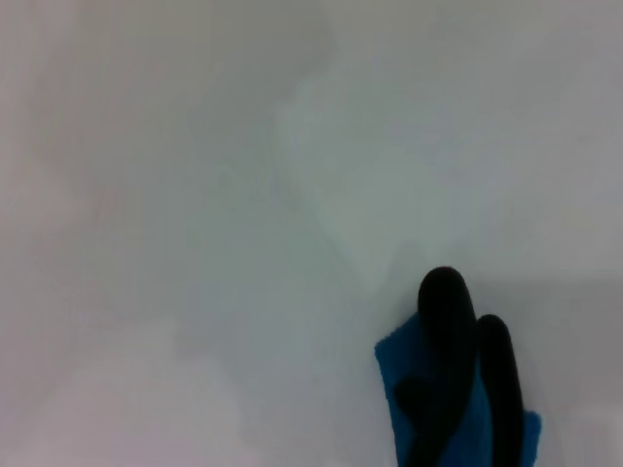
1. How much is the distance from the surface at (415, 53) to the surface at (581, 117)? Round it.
I get 7 cm.
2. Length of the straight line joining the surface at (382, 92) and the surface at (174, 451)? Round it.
The distance is about 16 cm.
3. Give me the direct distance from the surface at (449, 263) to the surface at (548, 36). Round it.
I get 11 cm.
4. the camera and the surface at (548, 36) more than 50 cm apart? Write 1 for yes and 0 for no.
0
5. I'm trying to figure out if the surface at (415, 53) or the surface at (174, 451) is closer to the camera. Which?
The surface at (174, 451), by the look of it.
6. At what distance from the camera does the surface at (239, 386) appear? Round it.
Looks like 21 cm.
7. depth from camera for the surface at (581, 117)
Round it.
Looks like 24 cm.
